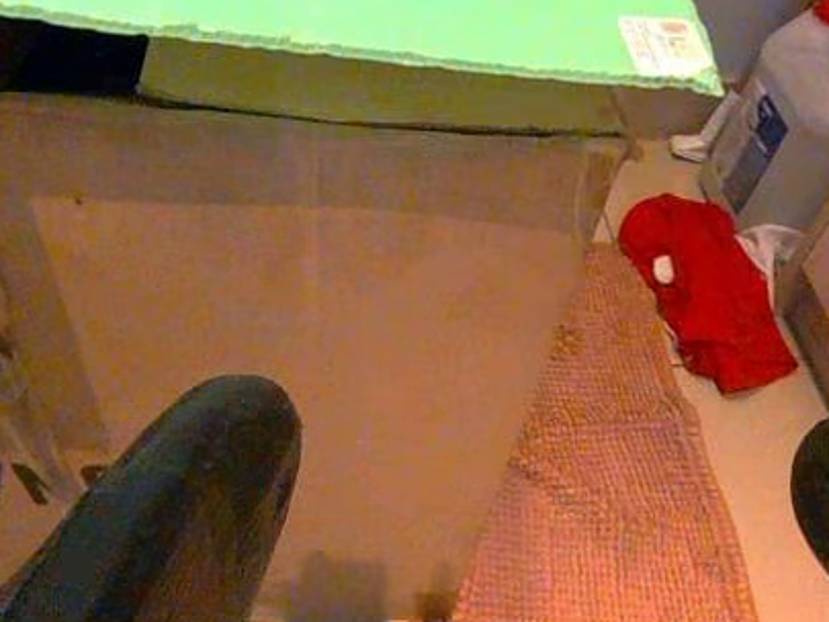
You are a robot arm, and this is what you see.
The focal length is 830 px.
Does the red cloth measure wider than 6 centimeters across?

Yes.

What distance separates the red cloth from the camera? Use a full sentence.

From the lens, the red cloth is about 88.2 centimeters away.

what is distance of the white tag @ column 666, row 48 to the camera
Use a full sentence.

From the lens, the white tag @ column 666, row 48 is about 22.7 centimeters away.

